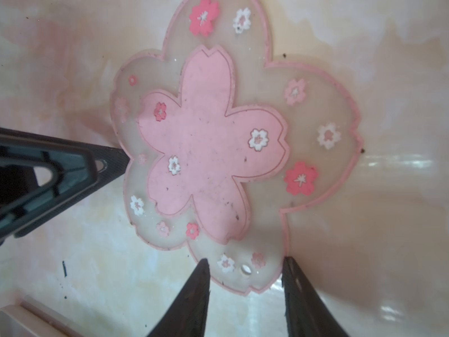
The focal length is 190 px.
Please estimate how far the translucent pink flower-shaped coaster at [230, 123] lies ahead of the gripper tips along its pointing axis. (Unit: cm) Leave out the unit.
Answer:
3.7
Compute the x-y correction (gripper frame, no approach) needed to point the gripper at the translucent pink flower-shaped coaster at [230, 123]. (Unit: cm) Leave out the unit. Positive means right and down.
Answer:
(-0.7, -5.9)
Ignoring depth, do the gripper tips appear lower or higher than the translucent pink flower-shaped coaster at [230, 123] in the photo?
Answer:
Lower.
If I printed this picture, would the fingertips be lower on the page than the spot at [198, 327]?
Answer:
No.
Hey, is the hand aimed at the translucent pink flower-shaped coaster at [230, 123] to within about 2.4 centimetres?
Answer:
No.
